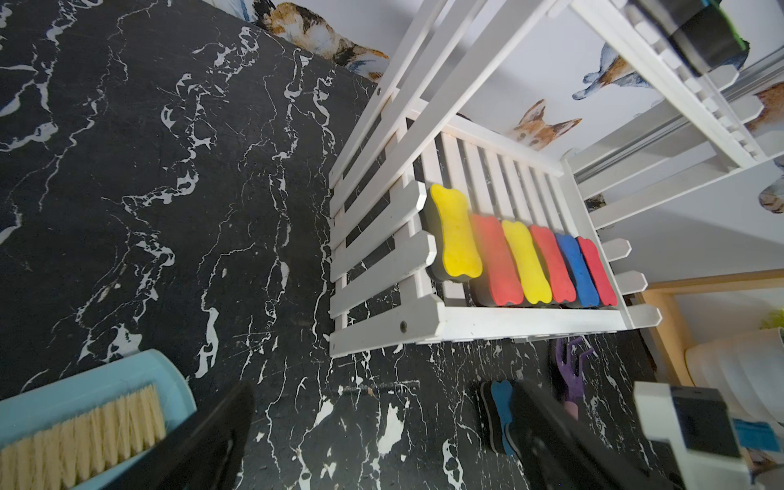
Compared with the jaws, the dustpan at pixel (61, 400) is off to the left.
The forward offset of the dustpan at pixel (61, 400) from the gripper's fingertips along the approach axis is 53 mm.
